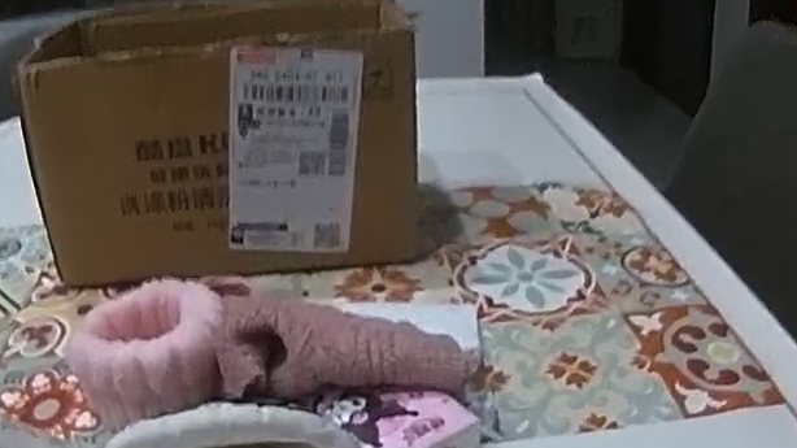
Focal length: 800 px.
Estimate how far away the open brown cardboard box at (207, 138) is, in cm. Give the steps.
Physical size ~ 22.9 cm
Edges: (28, 154), (416, 120)
Apparent size = sqrt((416 - 28)**2 + (154 - 120)**2) = 389 px
Distance = focal length * physical size / apparent size = 800 * 22.9 / 389 = 47.1 cm
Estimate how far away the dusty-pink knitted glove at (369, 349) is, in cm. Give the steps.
Physical size ~ 10.8 cm
Edges: (219, 343), (468, 353)
Apparent size = sqrt((468 - 219)**2 + (353 - 343)**2) = 249 px
Distance = focal length * physical size / apparent size = 800 * 10.8 / 249 = 34.7 cm
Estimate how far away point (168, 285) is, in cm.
39.7
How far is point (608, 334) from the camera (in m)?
0.424
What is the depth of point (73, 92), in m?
0.428
